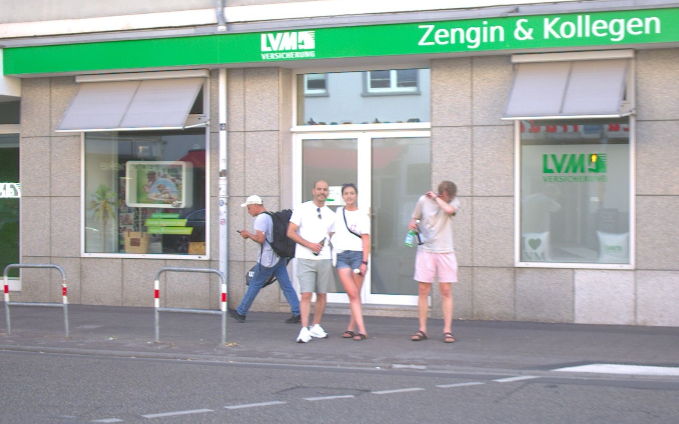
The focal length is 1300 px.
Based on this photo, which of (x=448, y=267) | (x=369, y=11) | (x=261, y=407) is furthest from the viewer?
(x=369, y=11)

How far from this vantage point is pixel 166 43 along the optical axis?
1823 centimetres

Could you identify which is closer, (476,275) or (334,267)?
(334,267)

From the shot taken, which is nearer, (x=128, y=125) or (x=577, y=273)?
(x=577, y=273)

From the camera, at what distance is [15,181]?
21669 millimetres

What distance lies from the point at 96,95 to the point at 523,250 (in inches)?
262

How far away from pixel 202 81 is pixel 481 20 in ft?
13.3

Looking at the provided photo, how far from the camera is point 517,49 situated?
50.9 feet

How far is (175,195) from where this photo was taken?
1882cm

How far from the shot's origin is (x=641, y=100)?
50.3 ft

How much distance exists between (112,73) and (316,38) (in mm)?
3210

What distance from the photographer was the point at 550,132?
55.4ft

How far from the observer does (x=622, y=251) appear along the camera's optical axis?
1546 centimetres

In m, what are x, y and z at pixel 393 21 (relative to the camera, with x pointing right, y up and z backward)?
(0.69, 2.43, -16.69)

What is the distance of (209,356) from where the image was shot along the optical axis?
46.0ft

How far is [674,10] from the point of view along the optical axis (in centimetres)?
1516

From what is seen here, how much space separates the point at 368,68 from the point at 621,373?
5.70m

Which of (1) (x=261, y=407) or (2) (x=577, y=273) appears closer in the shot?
(1) (x=261, y=407)

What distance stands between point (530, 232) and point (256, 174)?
3.87 metres

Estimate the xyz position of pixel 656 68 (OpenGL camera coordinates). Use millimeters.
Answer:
(3708, 1668, -15232)

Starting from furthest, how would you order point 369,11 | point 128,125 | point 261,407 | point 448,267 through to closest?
point 128,125, point 369,11, point 448,267, point 261,407

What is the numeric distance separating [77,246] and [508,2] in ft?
23.6

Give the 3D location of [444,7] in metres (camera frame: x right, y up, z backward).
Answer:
(1.33, 2.56, -16.38)
